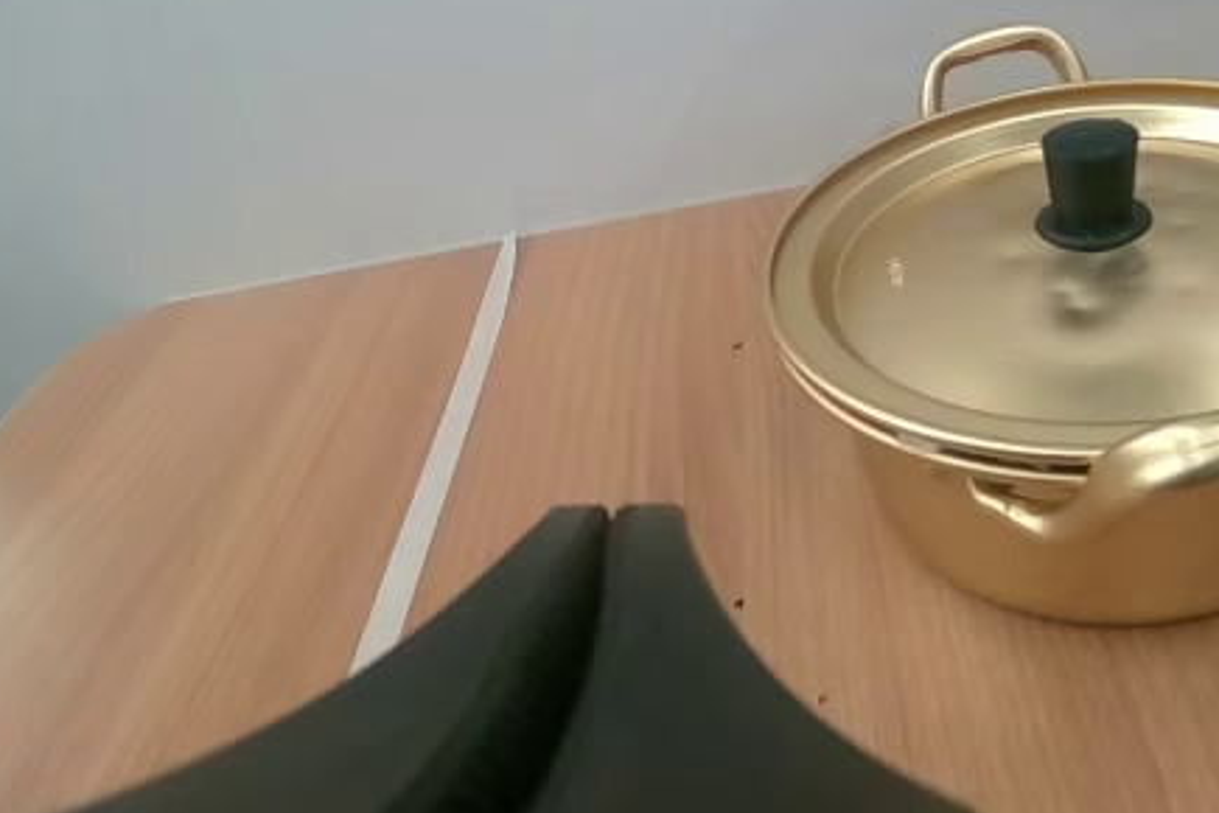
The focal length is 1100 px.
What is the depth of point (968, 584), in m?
0.27
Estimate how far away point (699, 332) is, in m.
0.41
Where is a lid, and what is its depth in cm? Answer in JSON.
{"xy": [1206, 278], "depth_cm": 24.8}
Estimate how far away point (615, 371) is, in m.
0.40
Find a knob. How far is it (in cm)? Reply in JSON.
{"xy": [1091, 183], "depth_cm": 25.8}
